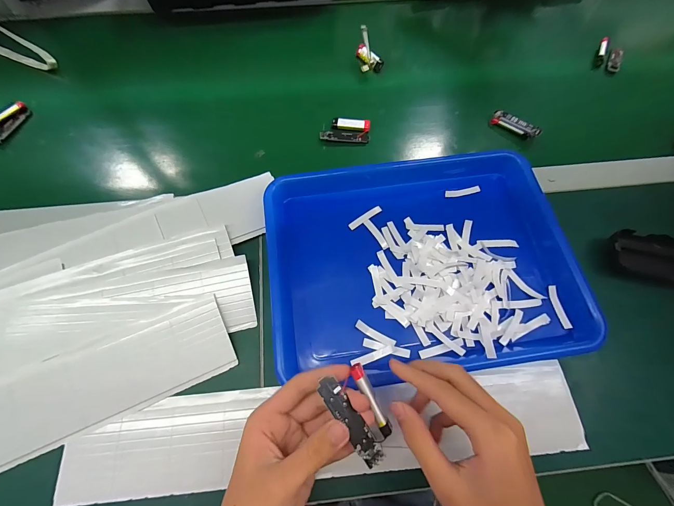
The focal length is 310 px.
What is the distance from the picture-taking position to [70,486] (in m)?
0.276

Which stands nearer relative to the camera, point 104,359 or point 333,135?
point 104,359

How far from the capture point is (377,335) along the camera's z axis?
0.328 m

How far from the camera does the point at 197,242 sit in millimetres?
347

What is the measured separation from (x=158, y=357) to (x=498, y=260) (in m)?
0.380

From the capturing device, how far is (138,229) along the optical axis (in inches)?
13.66

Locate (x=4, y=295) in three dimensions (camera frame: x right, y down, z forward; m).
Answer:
(-0.352, 0.044, 0.322)

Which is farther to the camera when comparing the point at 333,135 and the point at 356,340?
the point at 333,135

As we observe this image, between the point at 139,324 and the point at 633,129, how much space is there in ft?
2.488

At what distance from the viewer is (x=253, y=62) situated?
2.191 ft

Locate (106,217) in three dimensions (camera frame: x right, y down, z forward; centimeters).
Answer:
(-27.5, -4.2, 36.5)

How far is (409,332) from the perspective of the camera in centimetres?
32.9

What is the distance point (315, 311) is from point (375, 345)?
0.073 metres

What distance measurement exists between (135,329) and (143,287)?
0.044m

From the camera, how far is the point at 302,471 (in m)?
0.213

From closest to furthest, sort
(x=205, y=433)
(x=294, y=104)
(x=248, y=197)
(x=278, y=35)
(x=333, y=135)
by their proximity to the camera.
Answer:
1. (x=205, y=433)
2. (x=248, y=197)
3. (x=333, y=135)
4. (x=278, y=35)
5. (x=294, y=104)

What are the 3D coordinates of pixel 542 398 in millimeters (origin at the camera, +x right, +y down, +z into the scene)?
(204, 144, 311)

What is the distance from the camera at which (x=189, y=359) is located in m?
0.313

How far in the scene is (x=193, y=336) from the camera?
31.5 cm

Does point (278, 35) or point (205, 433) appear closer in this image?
point (205, 433)

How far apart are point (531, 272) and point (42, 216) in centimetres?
74.9

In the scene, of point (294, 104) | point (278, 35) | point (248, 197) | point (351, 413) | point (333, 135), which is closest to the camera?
point (351, 413)

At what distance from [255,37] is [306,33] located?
106 mm
